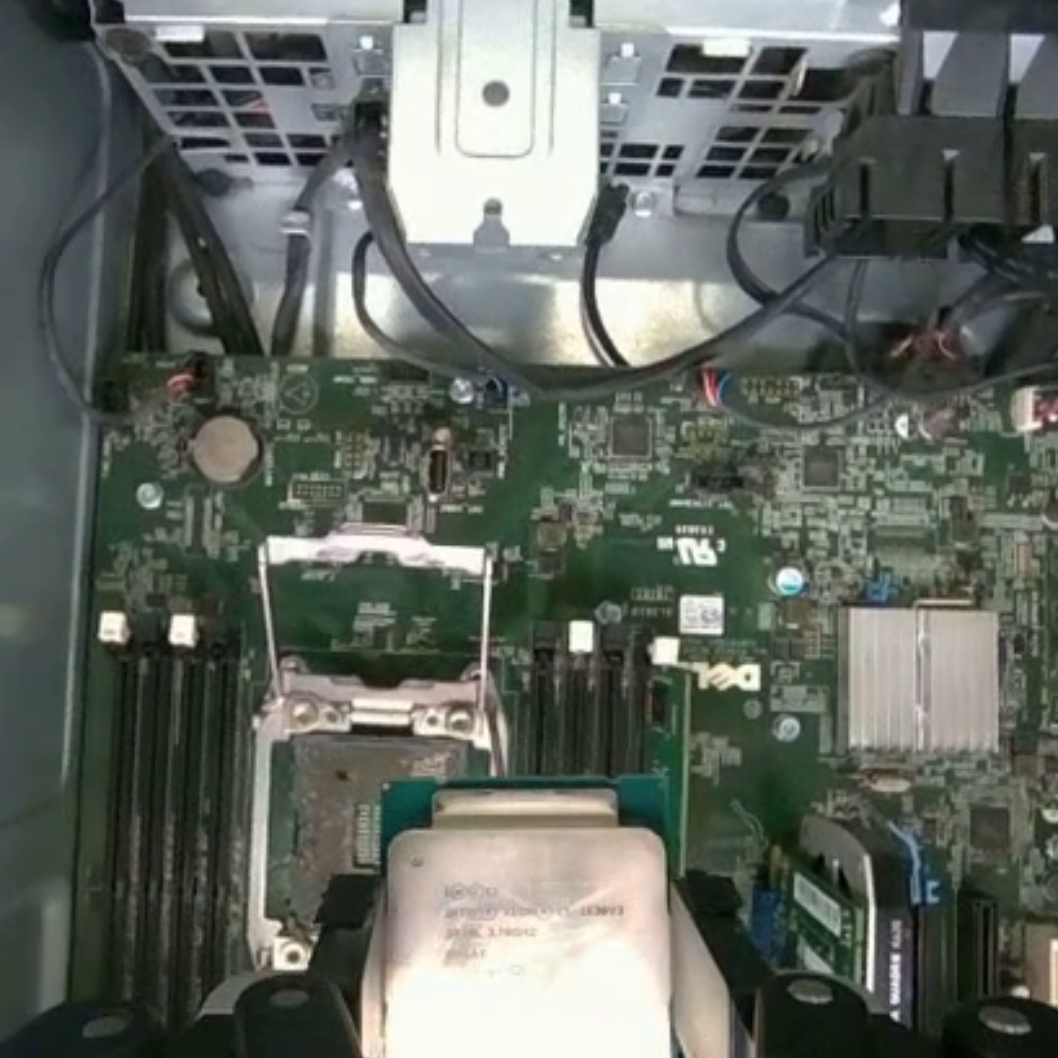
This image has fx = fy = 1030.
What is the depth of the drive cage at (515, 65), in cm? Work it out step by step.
True span ≈ 18.5 cm
Edge pixels: (120, 65), (849, 65)
Span in pixels = 849 - 120 = 729 px
Distance = focal length · true span / span in pixels = 1030 · 18.5 / 729 = 26.1 cm
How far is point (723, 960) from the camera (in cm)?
12.5
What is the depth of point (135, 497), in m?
0.314
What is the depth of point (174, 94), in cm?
28.0
